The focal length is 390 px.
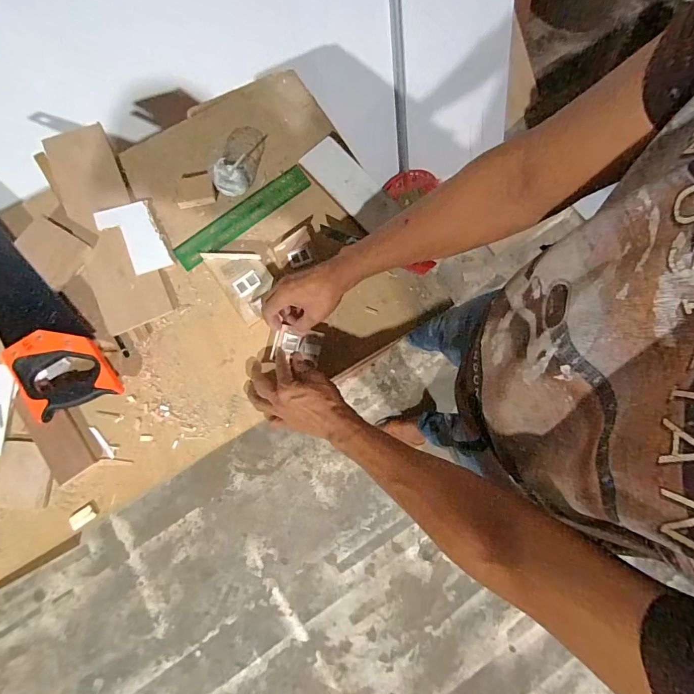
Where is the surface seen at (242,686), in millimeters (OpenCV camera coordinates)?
(-338, 1059, 1293)

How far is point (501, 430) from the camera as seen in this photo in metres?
0.414

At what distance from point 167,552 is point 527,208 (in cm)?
147.8

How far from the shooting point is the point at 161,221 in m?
0.634

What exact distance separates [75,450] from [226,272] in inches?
13.60

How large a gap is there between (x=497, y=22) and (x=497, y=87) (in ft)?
0.705

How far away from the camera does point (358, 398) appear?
142.8 cm

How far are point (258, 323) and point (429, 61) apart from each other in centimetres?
123.9

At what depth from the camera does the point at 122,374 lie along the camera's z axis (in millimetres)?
587

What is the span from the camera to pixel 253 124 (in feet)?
2.236

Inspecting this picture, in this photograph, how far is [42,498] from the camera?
0.544 m

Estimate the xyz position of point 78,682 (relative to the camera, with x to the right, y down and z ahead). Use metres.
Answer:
(-0.842, 1.037, 1.242)

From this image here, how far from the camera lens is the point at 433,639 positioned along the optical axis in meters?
1.354

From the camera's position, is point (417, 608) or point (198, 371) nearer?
point (198, 371)

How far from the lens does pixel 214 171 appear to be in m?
0.632

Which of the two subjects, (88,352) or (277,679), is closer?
(88,352)

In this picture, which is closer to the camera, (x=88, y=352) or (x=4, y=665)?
(x=88, y=352)

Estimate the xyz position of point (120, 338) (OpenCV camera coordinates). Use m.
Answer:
(-0.361, -0.015, 0.594)

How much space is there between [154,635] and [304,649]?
484 mm

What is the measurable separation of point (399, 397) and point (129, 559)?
1.066 m

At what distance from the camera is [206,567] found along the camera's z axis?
1330 millimetres
